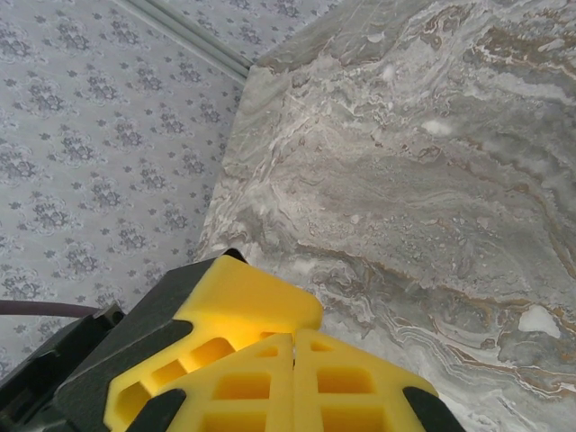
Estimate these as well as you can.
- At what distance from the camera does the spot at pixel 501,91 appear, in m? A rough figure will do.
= 0.28
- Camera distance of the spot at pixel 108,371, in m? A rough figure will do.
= 0.09
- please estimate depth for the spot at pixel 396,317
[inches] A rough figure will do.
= 11
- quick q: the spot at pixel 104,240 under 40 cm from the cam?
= No.
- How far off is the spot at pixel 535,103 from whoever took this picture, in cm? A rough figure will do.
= 26
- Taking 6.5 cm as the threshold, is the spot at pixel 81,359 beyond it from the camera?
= Yes.
